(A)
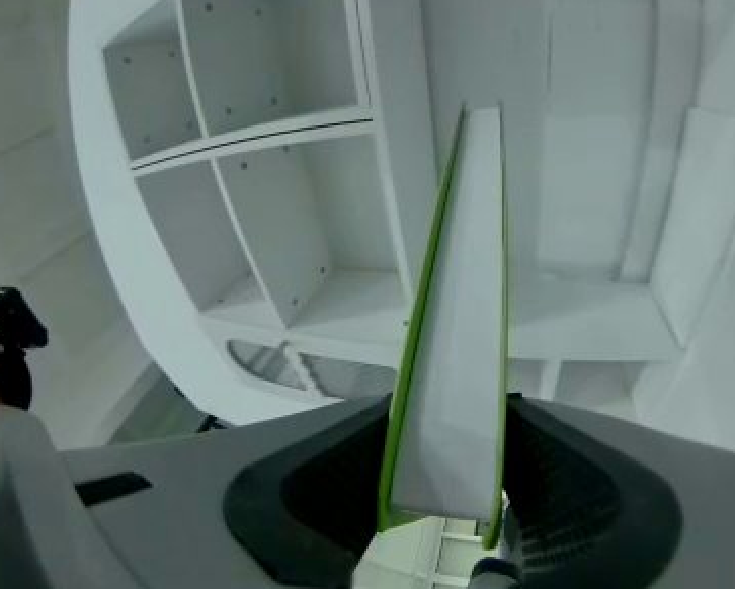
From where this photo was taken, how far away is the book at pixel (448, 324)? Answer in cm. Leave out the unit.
10.7
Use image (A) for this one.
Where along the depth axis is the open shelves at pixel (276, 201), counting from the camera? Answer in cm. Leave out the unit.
63.9
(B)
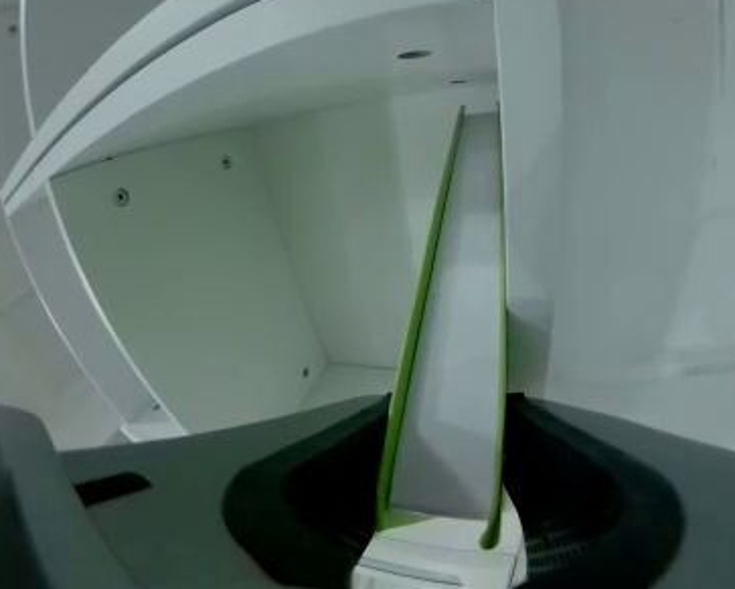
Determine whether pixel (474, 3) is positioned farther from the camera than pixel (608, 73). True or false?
false
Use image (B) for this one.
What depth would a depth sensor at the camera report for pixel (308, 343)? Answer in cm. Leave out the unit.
50.3
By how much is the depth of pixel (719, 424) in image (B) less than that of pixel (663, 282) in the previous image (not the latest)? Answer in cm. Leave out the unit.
21.7
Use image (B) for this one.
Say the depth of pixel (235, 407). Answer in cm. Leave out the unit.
37.6
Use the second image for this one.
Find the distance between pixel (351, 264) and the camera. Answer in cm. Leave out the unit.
40.8
